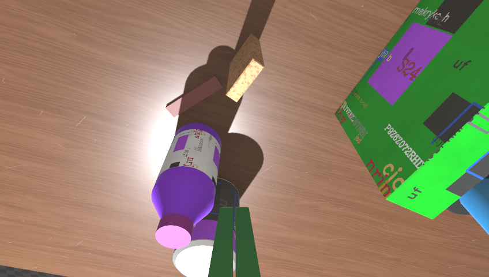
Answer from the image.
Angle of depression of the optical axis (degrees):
58 deg
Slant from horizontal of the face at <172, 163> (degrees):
90 deg
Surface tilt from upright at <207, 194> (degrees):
31 deg
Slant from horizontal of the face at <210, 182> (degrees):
90 deg
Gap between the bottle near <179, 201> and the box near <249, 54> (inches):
3.2 inches
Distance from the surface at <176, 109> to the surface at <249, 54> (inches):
5.2 inches
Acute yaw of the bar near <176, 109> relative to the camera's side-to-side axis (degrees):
33 deg
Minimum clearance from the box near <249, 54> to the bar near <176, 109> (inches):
0.9 inches
